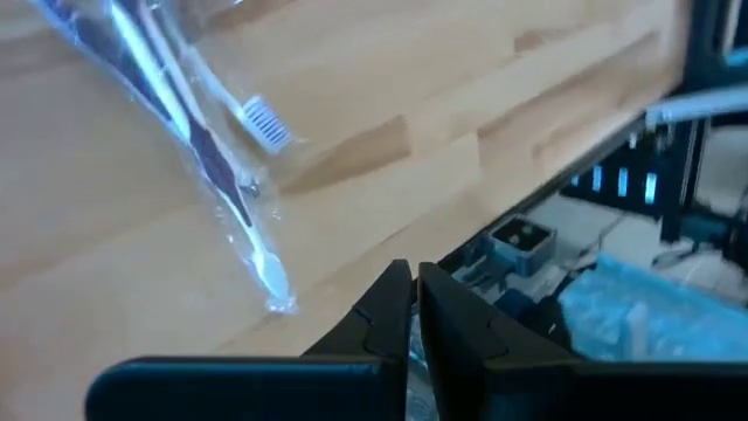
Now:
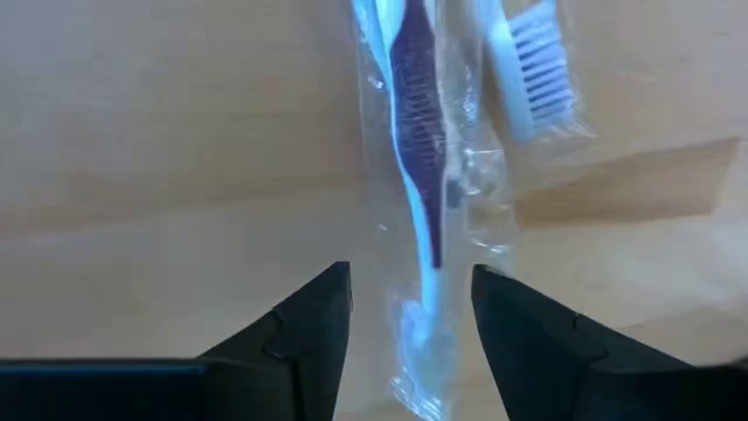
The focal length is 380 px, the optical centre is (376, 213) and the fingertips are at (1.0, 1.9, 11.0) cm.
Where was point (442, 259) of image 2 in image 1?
[251, 222]
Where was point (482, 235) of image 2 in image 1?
[268, 208]
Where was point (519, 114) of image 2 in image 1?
[265, 143]
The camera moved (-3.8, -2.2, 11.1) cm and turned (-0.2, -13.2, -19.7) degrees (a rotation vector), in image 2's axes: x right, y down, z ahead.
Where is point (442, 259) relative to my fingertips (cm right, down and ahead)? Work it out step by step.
Same point in image 1: (251, 222)
Lens distortion: small
Without the rotation = (251, 222) rotated by (0.2, 13.2, 19.7) degrees = (345, 194)
Disparity in x = 345 - 442 = -97 px
Pixels from centre = 345 - 376 = -31 px
Depth = (focal length · move right - pixels from centre · move ahead) / disparity = (380 · (-3.8) - (-31) · 11.1) / (-97) = (-1444 - (-344.1)) / (-97) = -1099.9 / (-97) = 11.3 cm
Right of the camera = (x - centre x) · depth / focal length = (442 - 376) · 11.3 / 380 = 2.0 cm
Down from the camera = (y - centre y) · depth / focal length = (259 - 213) · 11.3 / 380 = 1.4 cm
From the fingertips = (right, down, depth) - fingertips = (2.0, 1.4, 11.3) - (1.0, 1.9, 11.0) = (1.0, -0.5, 0.3) cm
Would the fingertips close on that exact spot? maybe
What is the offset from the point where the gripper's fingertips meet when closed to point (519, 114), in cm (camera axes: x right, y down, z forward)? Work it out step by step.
Same point in image 1: (265, 143)
Lens distortion: small
Without the rotation = (265, 143) rotated by (0.2, 13.2, 19.7) degrees = (383, 126)
Disparity in x = 383 - 519 = -136 px
Pixels from centre = 383 - 376 = 7 px
Depth = (focal length · move right - pixels from centre · move ahead) / disparity = (380 · (-3.8) - 7 · 11.1) / (-136) = (-1444 - 77.7) / (-136) = -1521.7 / (-136) = 11.2 cm
Right of the camera = (x - centre x) · depth / focal length = (519 - 376) · 11.2 / 380 = 4.2 cm
Down from the camera = (y - centre y) · depth / focal length = (114 - 213) · 11.2 / 380 = -2.9 cm
From the fingertips = (right, down, depth) - fingertips = (4.2, -2.9, 11.2) - (1.0, 1.9, 11.0) = (3.2, -4.8, 0.2) cm
Would the fingertips close on that exact spot? no
